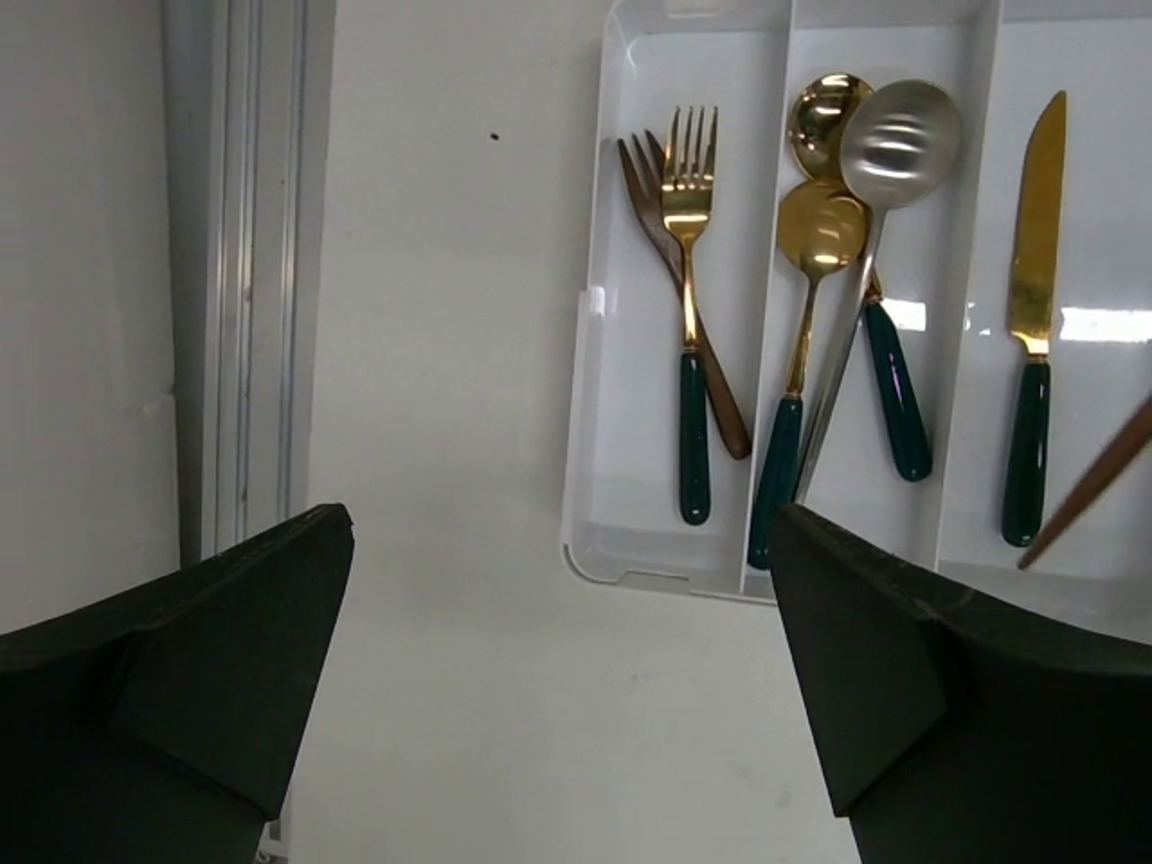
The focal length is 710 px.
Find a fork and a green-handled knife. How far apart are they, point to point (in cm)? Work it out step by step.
Fork: pixel (686, 189), depth ~ 32.9 cm
Green-handled knife: pixel (1041, 188), depth ~ 30.2 cm
Offset in the image plane ~ 15.0 cm
Depth offset = 32.9 - 30.2 = 2.7 cm
Total distance = sqrt(offset in the image plane**2 + depth offset**2) = sqrt(15.0**2 + 2.7**2) = 15.2 cm
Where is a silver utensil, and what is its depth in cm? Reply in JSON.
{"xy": [902, 135], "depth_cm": 29.3}
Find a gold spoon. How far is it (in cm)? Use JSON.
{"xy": [821, 233], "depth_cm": 31.5}
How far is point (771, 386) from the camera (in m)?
0.333
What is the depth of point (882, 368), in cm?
31.6
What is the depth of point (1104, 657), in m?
0.064
